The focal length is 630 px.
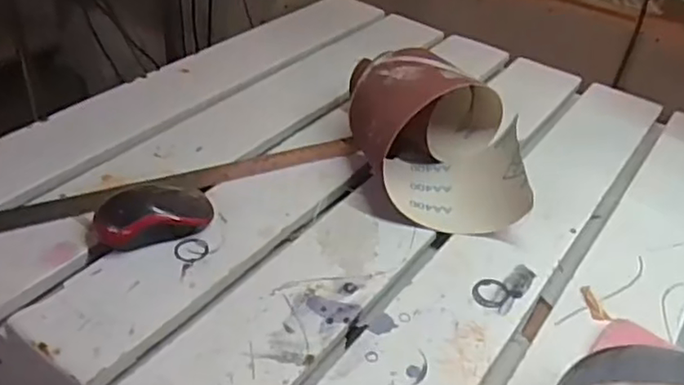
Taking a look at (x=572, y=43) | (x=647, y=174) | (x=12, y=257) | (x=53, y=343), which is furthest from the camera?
(x=572, y=43)

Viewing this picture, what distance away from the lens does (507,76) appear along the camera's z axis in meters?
0.836

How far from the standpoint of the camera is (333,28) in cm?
87.2

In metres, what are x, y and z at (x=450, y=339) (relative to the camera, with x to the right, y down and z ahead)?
(0.081, 0.110, 0.471)

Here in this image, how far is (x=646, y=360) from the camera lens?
406 mm

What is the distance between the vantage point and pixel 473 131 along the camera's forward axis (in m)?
0.674

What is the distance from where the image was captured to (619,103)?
77.8 cm

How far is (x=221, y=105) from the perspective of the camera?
2.276 feet

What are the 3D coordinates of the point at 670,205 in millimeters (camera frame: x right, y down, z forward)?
(326, 13, 627)

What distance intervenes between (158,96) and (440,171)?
0.316 metres

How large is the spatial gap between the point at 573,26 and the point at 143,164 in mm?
703

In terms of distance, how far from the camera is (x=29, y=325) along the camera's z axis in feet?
1.470

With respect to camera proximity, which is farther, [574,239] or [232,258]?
[574,239]

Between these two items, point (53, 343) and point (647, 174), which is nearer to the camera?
point (53, 343)

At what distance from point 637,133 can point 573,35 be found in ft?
1.008

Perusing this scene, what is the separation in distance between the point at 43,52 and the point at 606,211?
58.48 inches

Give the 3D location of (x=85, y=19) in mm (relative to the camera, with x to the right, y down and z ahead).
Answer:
(-648, -438, 1597)

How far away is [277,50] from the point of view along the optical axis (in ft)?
2.676

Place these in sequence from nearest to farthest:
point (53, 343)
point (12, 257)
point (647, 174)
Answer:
point (53, 343)
point (12, 257)
point (647, 174)

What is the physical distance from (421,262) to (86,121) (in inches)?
14.49

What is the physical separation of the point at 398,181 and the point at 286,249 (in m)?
0.140

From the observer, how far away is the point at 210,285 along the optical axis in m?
0.495

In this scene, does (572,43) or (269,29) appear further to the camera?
(572,43)
